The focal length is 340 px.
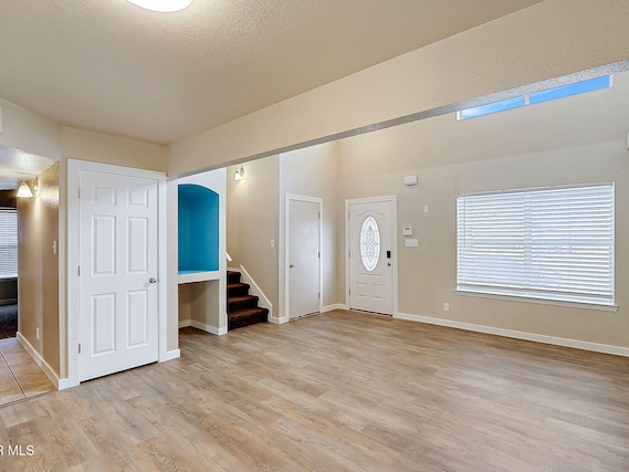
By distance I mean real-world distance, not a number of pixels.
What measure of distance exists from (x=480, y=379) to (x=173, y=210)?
3757 millimetres

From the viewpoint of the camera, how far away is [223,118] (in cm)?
291

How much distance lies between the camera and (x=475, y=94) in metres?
1.63

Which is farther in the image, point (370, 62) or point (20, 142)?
point (20, 142)

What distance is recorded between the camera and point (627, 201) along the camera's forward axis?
397 centimetres

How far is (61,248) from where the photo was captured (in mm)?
3163

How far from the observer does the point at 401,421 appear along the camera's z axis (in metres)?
2.59

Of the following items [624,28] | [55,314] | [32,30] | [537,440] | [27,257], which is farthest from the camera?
[27,257]

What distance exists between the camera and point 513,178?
15.4ft

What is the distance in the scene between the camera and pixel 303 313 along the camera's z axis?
5.95 meters

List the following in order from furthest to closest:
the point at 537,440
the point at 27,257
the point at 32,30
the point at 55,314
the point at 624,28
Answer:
1. the point at 27,257
2. the point at 55,314
3. the point at 537,440
4. the point at 32,30
5. the point at 624,28

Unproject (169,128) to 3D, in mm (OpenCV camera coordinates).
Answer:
(-1384, -1025, 3212)

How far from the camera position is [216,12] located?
153 cm

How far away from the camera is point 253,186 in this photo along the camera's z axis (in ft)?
19.5

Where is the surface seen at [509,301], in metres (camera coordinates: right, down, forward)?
(2.70, 0.91, 4.74)

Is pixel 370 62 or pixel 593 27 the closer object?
pixel 593 27

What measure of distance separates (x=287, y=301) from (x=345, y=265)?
149 cm

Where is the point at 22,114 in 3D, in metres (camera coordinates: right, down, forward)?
(-2.33, -0.97, 2.67)

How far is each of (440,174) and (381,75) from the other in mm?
3728

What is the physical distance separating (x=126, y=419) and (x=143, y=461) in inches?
24.1

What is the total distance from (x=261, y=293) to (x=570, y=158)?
15.8 feet

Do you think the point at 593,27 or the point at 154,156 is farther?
the point at 154,156

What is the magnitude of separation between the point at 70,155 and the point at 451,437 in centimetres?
402
